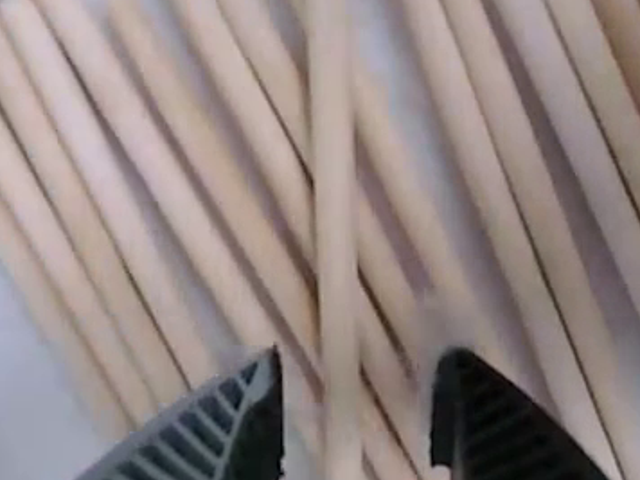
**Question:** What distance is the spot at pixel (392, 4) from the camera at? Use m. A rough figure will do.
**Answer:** Around 0.12 m

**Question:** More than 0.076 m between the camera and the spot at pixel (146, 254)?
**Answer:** Yep

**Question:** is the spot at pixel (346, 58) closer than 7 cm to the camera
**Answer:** Nope

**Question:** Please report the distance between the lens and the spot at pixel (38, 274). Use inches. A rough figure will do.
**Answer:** Around 5 in

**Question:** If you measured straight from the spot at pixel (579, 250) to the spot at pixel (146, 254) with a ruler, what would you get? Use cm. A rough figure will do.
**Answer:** Around 7 cm

